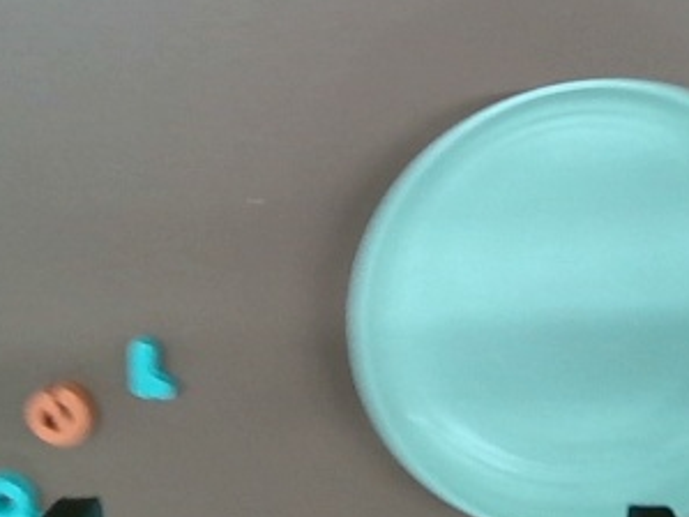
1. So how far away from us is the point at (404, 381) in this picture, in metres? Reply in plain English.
About 0.383 metres.
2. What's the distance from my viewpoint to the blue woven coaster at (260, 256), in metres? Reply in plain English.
I'd need a view that shows the blue woven coaster, and this one doesn't.
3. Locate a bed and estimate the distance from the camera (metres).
I can't tell, because I don't see any bed.
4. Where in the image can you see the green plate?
(593, 308)
